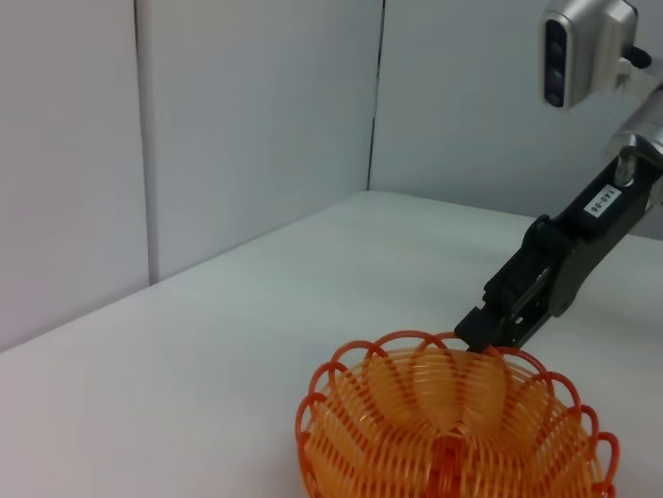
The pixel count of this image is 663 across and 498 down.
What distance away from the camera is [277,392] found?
0.41 meters

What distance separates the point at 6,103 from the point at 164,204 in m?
0.16

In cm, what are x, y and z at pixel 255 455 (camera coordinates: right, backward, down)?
(-3.9, -35.4, 10.5)

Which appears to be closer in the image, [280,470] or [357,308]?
[280,470]

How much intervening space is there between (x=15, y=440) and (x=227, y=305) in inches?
7.77

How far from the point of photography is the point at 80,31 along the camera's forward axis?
0.43 m

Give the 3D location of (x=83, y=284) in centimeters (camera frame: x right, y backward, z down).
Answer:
(-17.3, -48.5, 2.5)

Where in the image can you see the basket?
[455,447]

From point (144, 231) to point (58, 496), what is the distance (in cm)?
24.4

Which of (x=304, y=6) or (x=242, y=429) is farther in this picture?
(x=304, y=6)

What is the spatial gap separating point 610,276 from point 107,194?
0.44 metres

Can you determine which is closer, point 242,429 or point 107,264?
point 242,429

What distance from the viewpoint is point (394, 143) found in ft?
2.80

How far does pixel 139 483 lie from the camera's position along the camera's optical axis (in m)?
0.33

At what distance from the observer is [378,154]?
86.7 cm

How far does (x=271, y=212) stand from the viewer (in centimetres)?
68.3

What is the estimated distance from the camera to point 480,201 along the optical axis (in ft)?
2.74

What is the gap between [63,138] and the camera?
1.442ft
